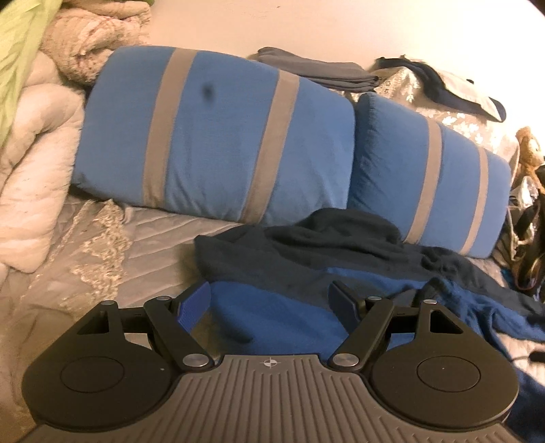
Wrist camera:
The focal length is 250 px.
- Estimate the distance from the camera to the bed seen at (102, 259). Report lengths in cm. Roughly is fine. Spell it out.
- Thirty-four centimetres.
- Need depth of point (268, 396) from the camera. Report lengths in cm. Roughly is fine. Spell it out.
- Five centimetres.
- Which is nearest the camera out of point (150, 69) and point (408, 78)?
- Point (150, 69).
- Measure the straight-line distance from point (278, 17) to point (268, 396). Report lengths in cm. Roughly is fine. Spell it out.
- Eighty-nine centimetres.
